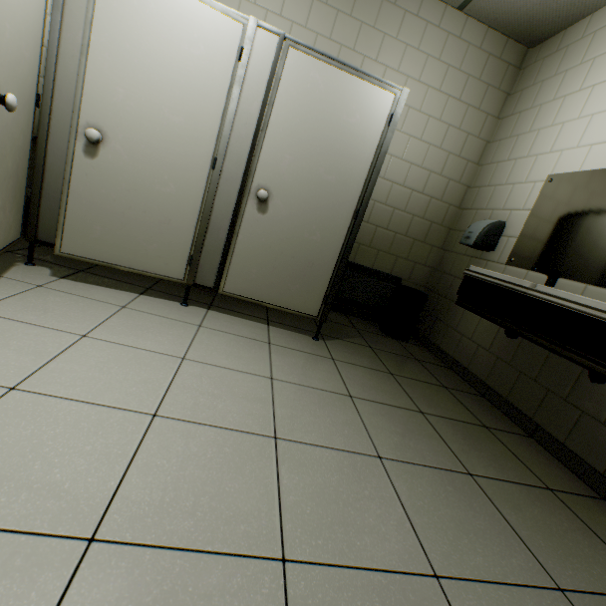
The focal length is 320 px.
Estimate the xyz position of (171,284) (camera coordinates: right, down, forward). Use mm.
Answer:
(-1181, -166, 2875)

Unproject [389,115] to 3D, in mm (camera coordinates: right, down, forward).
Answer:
(613, -1336, 2267)

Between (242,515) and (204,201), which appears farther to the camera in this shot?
(204,201)

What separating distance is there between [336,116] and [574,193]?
191 centimetres

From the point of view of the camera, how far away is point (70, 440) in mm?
1040

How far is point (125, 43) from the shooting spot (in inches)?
73.8

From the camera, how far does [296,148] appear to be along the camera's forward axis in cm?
226

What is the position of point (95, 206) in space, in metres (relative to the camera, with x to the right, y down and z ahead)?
(-1.37, -0.63, 2.10)

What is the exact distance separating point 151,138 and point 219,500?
212 centimetres

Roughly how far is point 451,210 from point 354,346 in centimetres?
214

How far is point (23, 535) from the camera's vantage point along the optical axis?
756 millimetres

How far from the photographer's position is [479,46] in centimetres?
329

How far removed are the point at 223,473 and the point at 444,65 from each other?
13.6 feet

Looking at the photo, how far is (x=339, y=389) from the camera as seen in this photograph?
1989mm

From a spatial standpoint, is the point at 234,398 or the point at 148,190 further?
the point at 148,190

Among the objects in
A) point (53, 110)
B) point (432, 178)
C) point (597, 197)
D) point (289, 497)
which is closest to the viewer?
point (289, 497)

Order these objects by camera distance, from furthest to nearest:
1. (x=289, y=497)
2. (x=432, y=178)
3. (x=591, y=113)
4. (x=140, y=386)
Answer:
(x=432, y=178), (x=591, y=113), (x=140, y=386), (x=289, y=497)

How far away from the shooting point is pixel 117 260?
7.34 ft

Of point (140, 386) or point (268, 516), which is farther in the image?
point (140, 386)

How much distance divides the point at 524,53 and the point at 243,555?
4.85m

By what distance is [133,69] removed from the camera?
6.31ft

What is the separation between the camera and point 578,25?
2.83 meters

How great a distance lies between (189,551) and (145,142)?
87.0 inches
